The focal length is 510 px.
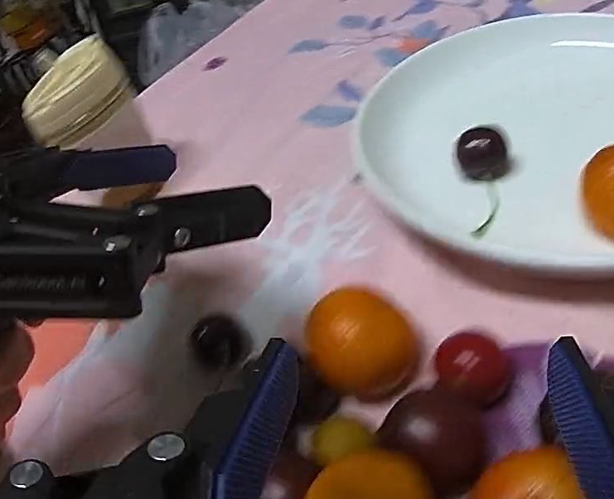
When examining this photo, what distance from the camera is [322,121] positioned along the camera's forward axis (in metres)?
0.370

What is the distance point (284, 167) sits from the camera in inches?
13.66

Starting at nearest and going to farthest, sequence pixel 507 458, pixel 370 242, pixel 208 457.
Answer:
pixel 208 457, pixel 507 458, pixel 370 242

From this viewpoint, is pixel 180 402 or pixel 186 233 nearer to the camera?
pixel 186 233

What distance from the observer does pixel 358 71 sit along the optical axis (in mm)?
406

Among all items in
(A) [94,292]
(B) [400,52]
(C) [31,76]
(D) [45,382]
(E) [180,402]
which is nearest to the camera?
(A) [94,292]

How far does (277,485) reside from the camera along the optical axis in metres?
0.160

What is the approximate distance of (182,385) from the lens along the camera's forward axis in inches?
9.81

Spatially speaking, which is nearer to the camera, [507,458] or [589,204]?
[507,458]

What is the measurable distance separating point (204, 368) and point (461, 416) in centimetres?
13.5

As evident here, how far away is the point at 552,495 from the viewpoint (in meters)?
0.125

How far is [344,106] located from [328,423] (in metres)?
0.257

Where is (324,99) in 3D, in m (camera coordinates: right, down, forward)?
(0.011, -0.117, 0.392)

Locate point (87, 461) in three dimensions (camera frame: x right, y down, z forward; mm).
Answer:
(-121, 110, 237)

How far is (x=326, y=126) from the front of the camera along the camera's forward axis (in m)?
0.364

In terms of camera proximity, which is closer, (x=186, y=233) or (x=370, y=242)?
(x=186, y=233)

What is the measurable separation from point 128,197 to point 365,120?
0.192 m

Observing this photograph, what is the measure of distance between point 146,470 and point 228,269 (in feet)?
0.731

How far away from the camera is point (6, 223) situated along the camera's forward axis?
0.125 metres

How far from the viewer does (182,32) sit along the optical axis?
1234 mm

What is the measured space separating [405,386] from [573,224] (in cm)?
11.1

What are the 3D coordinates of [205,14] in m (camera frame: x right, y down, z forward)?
(-0.291, -0.601, 1.226)

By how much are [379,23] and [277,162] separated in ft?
0.694
